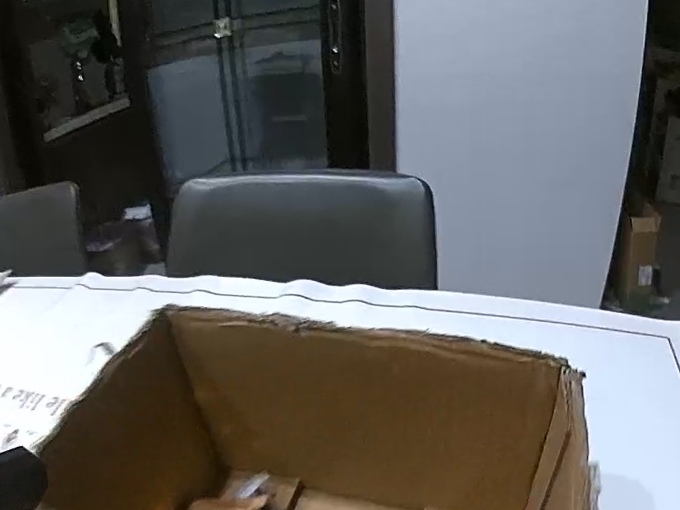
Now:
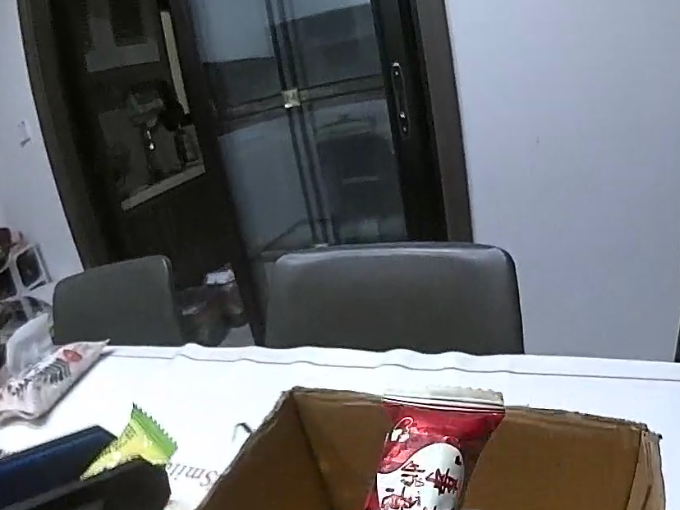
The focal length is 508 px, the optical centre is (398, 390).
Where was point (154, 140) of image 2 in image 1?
[84, 72]
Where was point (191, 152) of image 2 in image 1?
[120, 84]
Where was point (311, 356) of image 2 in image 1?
[210, 285]
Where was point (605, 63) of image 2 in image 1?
[553, 12]
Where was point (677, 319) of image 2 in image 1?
[604, 273]
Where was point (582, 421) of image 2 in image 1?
[491, 351]
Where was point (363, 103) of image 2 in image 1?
[298, 41]
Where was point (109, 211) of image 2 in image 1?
[30, 143]
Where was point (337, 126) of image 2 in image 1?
[269, 63]
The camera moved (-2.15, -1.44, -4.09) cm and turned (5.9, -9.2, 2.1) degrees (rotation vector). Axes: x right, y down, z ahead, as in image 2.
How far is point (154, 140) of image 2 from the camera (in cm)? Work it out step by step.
In image 1: (84, 72)
Lens distortion: too large to triangulate
Depth ≈ 256.2 cm
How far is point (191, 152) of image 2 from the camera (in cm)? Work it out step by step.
In image 1: (120, 84)
Lens distortion: too large to triangulate
Depth ≈ 291.1 cm
